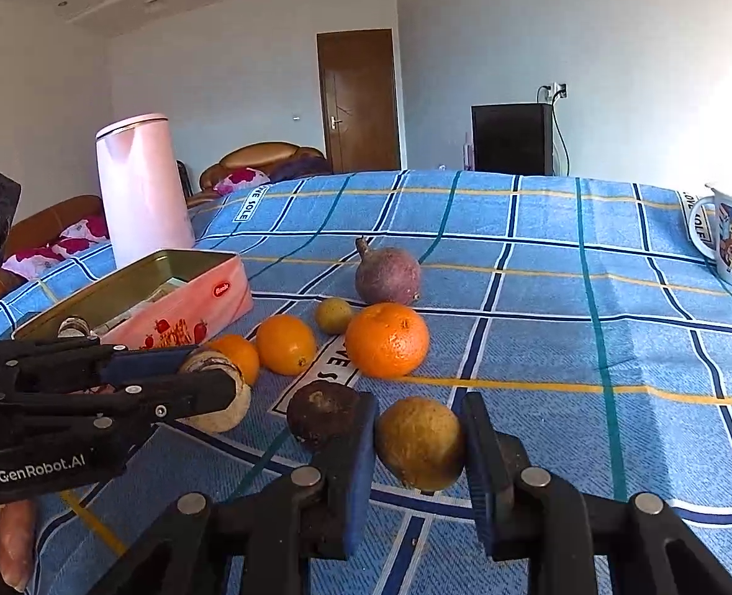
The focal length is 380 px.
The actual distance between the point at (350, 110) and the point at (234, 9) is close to 6.4 feet.
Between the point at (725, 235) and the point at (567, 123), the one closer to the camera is the point at (725, 235).
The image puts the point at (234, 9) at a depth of 10.7 feet.
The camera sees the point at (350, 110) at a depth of 13.5 feet.
